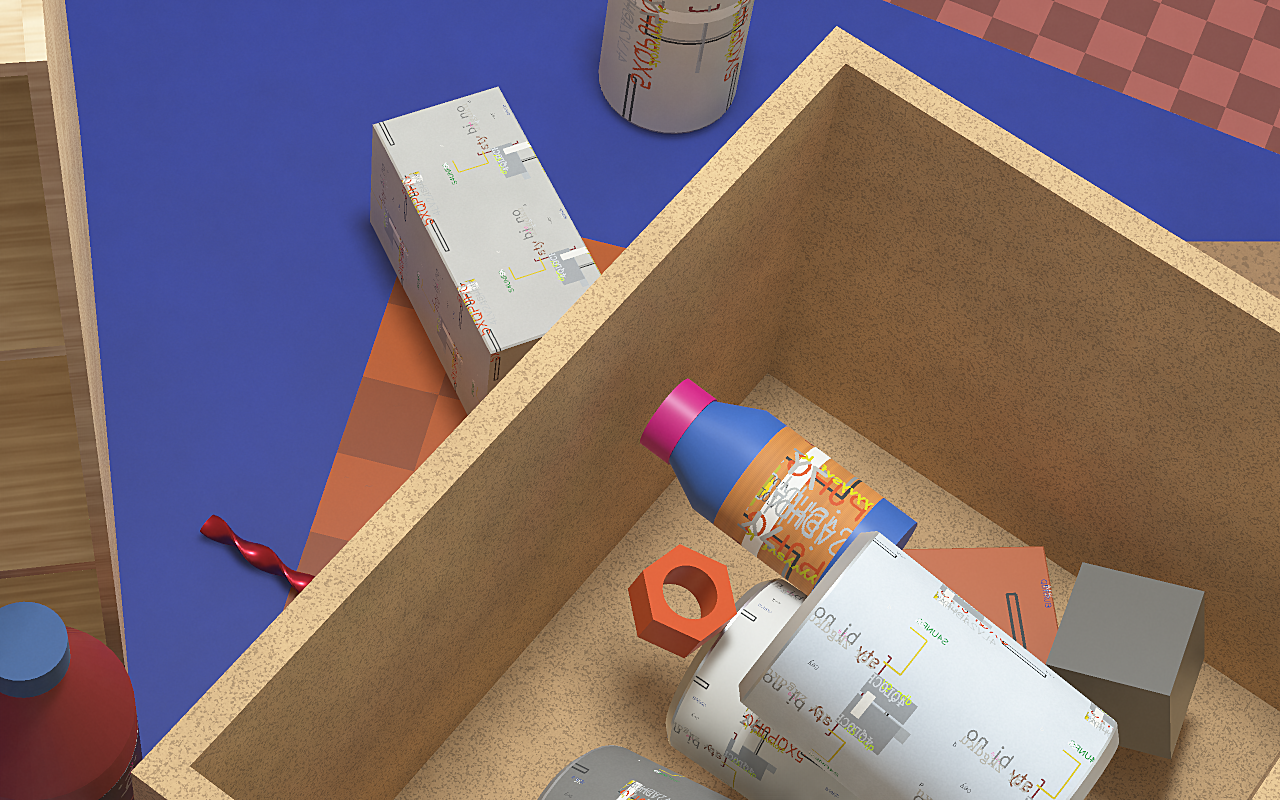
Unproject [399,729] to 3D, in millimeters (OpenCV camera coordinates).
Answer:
(-92, 125, 1053)

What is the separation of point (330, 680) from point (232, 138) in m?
0.406

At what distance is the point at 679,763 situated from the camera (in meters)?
1.126

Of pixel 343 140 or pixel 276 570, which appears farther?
pixel 343 140

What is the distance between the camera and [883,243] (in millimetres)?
1113

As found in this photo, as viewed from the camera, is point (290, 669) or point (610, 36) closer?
point (290, 669)

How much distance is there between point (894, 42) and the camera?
1.347 metres

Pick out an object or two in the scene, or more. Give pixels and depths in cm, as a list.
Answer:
- bottle (767, 485): 99.2 cm
- can (922, 692): 89.3 cm

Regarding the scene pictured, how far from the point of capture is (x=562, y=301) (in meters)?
1.157

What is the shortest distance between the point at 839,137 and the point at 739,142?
7.3 centimetres

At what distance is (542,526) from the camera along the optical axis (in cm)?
106.0

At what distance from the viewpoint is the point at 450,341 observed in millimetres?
1194

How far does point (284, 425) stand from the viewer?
1.197 m

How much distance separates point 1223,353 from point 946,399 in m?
0.159

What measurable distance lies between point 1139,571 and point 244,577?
37.5 centimetres

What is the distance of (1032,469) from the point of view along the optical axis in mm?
1157

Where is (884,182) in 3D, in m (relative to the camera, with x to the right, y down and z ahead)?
(0.096, -0.085, 1.085)

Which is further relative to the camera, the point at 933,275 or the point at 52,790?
the point at 933,275
